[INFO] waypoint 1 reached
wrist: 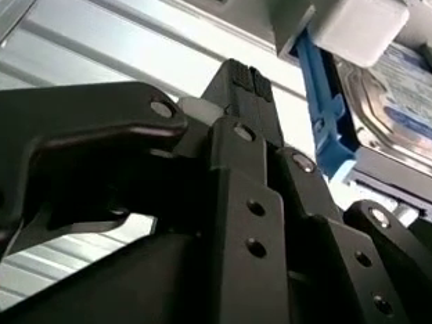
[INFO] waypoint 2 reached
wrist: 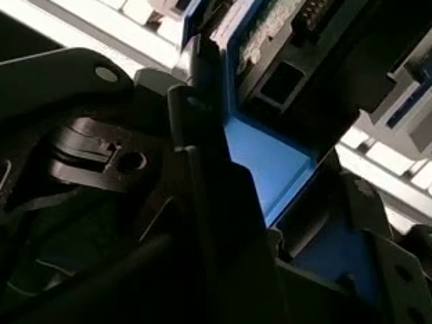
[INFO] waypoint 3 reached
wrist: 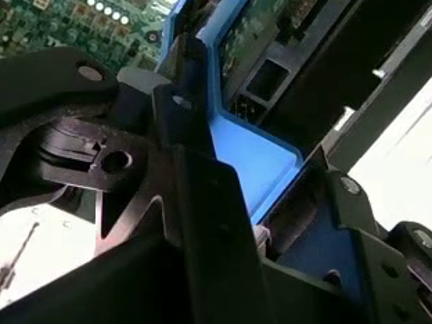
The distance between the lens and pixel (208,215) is 8.6cm.
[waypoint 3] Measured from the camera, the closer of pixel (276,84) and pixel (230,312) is pixel (230,312).
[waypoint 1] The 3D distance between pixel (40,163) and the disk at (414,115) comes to 22.0cm.
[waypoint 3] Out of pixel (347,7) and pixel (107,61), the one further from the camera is pixel (107,61).
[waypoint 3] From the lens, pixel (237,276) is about 7.7cm away.
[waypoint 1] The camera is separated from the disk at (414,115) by 26.8cm.
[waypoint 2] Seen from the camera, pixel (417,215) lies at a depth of 39.5cm.
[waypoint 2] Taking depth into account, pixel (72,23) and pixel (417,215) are 26.9cm apart.
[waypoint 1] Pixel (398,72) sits 30.4cm from the camera.
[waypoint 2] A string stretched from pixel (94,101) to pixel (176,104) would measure 1.8cm.
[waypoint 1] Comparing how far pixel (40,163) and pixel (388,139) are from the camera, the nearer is pixel (40,163).
